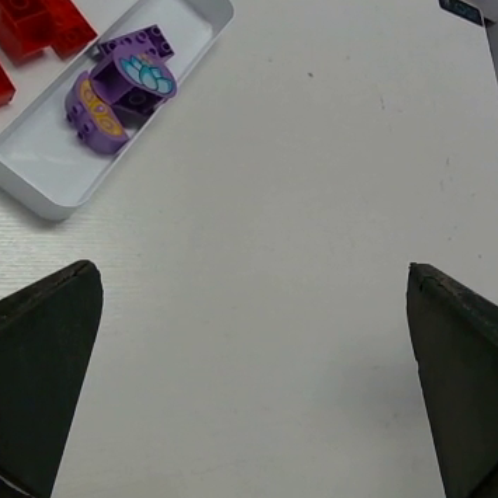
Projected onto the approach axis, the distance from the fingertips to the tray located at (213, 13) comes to 413 millimetres.
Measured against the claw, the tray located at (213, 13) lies left.
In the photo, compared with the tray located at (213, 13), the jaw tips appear lower.
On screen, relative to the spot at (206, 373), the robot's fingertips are higher.
